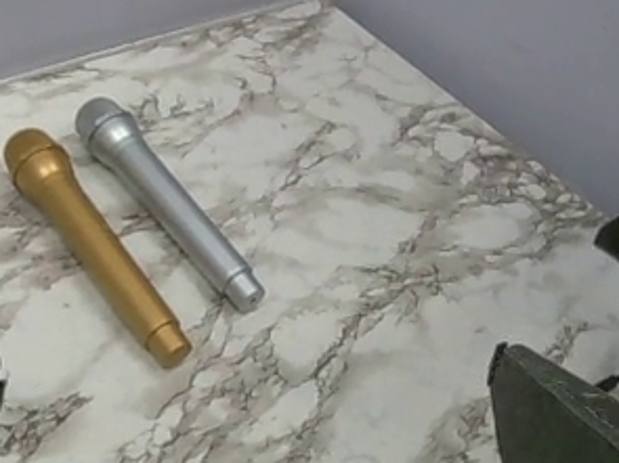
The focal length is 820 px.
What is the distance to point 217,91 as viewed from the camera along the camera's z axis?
83.3 centimetres

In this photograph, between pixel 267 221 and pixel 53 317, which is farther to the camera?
pixel 267 221

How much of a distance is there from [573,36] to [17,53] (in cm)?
55.4

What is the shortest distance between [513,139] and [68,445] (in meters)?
0.623

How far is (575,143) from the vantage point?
0.898m

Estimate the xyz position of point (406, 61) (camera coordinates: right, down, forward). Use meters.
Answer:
(0.112, -0.198, 0.973)

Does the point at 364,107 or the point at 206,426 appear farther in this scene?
the point at 364,107

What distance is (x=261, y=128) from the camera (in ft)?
2.655

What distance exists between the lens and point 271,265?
0.683m

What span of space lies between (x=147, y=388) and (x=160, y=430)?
0.112 ft

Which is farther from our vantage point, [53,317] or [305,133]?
[305,133]

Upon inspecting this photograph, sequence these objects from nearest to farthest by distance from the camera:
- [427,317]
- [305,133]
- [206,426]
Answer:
[206,426] < [427,317] < [305,133]

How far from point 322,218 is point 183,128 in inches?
6.33

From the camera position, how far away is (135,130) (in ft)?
2.290

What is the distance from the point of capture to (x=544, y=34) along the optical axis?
881 mm

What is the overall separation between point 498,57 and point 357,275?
0.365 meters

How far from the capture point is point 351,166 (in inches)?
31.63

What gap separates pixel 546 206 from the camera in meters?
0.842

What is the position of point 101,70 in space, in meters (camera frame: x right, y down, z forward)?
(-0.205, -0.159, 0.809)

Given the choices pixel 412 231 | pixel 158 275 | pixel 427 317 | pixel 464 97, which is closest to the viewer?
pixel 158 275

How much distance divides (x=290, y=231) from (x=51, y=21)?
30.6 cm

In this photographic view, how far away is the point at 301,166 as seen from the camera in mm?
784

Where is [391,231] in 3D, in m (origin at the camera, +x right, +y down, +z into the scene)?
(0.074, 0.000, 0.754)
